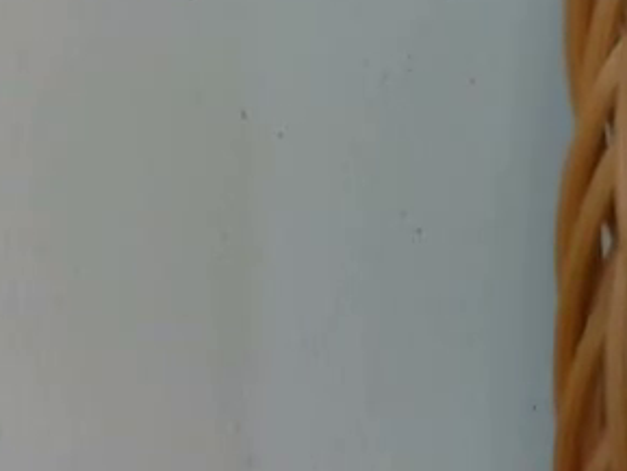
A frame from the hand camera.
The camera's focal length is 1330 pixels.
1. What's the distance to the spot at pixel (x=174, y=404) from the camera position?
9.7 in
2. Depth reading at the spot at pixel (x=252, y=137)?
10.0 in
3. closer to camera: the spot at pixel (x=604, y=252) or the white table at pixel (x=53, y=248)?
the spot at pixel (x=604, y=252)
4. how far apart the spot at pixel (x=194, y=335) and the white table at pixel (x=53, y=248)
1.3 in
